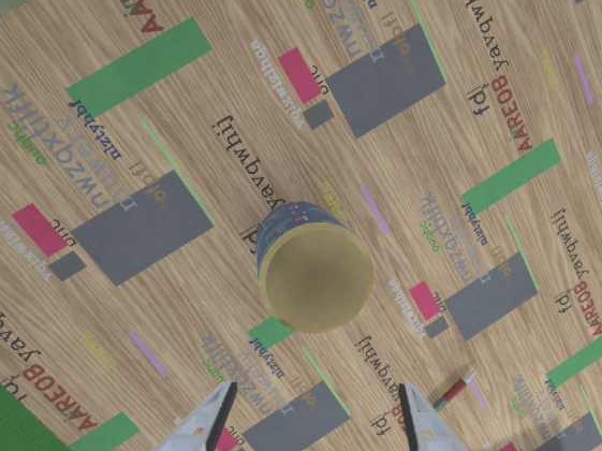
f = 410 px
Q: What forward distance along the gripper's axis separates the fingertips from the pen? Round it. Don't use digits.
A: twenty-one centimetres
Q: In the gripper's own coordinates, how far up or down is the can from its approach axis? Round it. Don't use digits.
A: up by two centimetres
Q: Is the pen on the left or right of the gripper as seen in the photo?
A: right
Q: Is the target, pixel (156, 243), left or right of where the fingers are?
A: left
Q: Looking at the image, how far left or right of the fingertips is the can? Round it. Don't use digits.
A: left by one centimetre
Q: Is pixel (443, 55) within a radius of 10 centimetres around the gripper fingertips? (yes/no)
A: no
